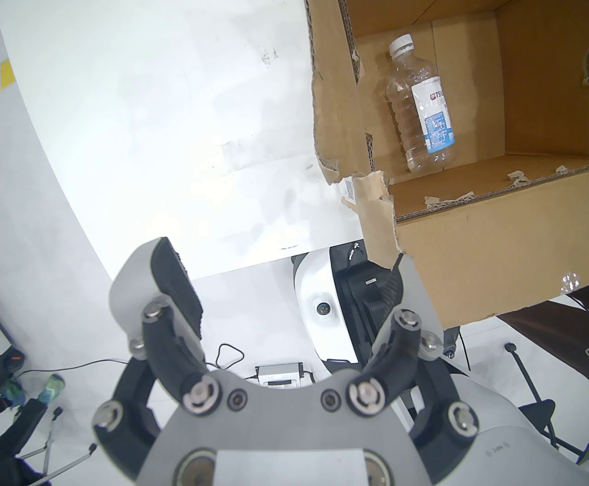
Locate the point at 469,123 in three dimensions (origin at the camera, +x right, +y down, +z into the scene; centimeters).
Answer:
(29.8, -19.9, 33.7)

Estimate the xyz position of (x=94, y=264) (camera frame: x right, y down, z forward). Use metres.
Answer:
(-0.998, 0.102, 1.092)

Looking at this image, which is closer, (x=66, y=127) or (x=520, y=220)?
(x=520, y=220)

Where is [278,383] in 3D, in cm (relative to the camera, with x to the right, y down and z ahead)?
(-5.0, 82.6, 129.3)

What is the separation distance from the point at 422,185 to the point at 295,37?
283 millimetres

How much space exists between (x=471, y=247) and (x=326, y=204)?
0.725ft

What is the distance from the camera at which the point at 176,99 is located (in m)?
0.325

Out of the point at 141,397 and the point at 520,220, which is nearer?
the point at 141,397

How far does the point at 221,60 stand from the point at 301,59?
0.118 metres

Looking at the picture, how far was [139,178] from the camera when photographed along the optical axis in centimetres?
36.5

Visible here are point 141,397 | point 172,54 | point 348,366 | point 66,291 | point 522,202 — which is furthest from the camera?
point 66,291

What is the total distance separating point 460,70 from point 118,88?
528 millimetres

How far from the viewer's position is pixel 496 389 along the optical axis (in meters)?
1.439

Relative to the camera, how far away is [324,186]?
377mm

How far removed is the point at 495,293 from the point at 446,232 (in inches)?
3.23

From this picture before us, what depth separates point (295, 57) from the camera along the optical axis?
31.0 centimetres

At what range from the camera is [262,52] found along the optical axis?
12.08 inches

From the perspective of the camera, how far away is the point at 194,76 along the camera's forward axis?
315 millimetres

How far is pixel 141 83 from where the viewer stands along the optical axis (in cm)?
31.5

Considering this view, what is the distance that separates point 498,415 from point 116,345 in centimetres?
168.8

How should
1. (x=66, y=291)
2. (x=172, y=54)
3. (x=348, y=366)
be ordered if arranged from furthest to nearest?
(x=66, y=291) → (x=348, y=366) → (x=172, y=54)

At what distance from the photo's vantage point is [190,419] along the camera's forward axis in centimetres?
5.5

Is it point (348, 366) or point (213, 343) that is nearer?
point (348, 366)
